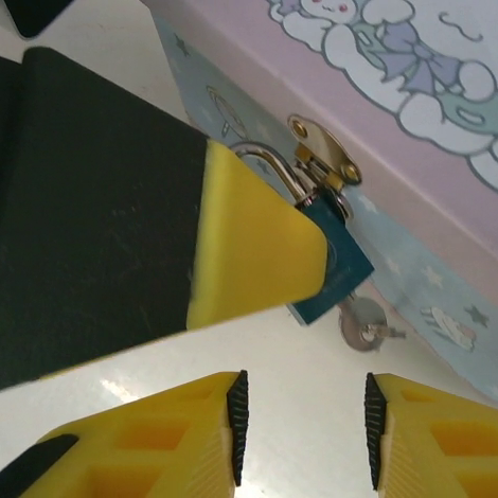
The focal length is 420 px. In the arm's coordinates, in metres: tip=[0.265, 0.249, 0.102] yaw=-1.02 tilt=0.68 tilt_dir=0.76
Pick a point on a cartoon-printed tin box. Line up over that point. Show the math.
Cartoon-printed tin box: pixel (462, 127)
Where the gripper would land: (339, 362)
Offset right in the picture ~ 0.035 m
Offset up in the picture ~ 0.056 m
Picture right, in the arm's axes = (cos(yaw), sin(yaw)) = (cos(-1.02), sin(-1.02)) = (0.523, -0.852)
Picture up, in the arm's axes = (-sin(yaw), cos(yaw)) = (0.852, 0.523)
Move = offset right * picture right + offset up * picture up = 0.035 * (0.523, -0.852) + 0.056 * (0.852, 0.523) = (0.066, -0.001) m
New position = tip + move = (0.265, 0.249) + (0.066, -0.001) = (0.331, 0.248) m
Distance to move = sqrt(0.066**2 + (-0.001)**2) = 0.066 m
Lined up before the move (within 0.02 m)? 0.066 >= 0.02, so no
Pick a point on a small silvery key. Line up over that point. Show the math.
Small silvery key: pixel (363, 331)
Where the gripper would land: (339, 362)
Offset right in the picture ~ 0.011 m
Offset up in the picture ~ 0.013 m
Picture right, in the arm's axes = (cos(yaw), sin(yaw)) = (cos(-1.02), sin(-1.02)) = (0.523, -0.852)
Picture up, in the arm's axes = (-sin(yaw), cos(yaw)) = (0.852, 0.523)
Move = offset right * picture right + offset up * picture up = 0.011 * (0.523, -0.852) + 0.013 * (0.852, 0.523) = (0.017, -0.003) m
New position = tip + move = (0.265, 0.249) + (0.017, -0.003) = (0.282, 0.246) m
Distance to move = sqrt(0.017**2 + (-0.003)**2) = 0.017 m
Lined up before the move (within 0.02 m)? 0.017 < 0.02, so yes
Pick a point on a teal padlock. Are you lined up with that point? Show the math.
Teal padlock: pixel (342, 267)
Where the gripper would land: (339, 362)
Offset right in the picture ~ 0.008 m
Offset up in the picture ~ 0.030 m
Picture right, in the arm's axes = (cos(yaw), sin(yaw)) = (cos(-1.02), sin(-1.02)) = (0.523, -0.852)
Picture up, in the arm's axes = (-sin(yaw), cos(yaw)) = (0.852, 0.523)
Move = offset right * picture right + offset up * picture up = 0.008 * (0.523, -0.852) + 0.030 * (0.852, 0.523) = (0.030, 0.009) m
New position = tip + move = (0.265, 0.249) + (0.030, 0.009) = (0.295, 0.258) m
Distance to move = sqrt(0.030**2 + 0.009**2) = 0.031 m
Lined up (within 0.02 m)? 0.031 >= 0.02, so no
